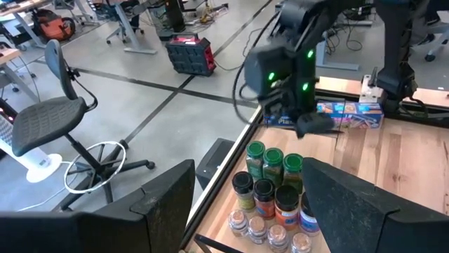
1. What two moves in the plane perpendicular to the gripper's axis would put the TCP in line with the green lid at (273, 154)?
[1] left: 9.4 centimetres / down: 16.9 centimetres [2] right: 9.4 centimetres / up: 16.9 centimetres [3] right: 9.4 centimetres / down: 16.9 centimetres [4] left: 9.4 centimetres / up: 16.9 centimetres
3
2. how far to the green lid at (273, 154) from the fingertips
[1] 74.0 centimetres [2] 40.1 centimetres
2
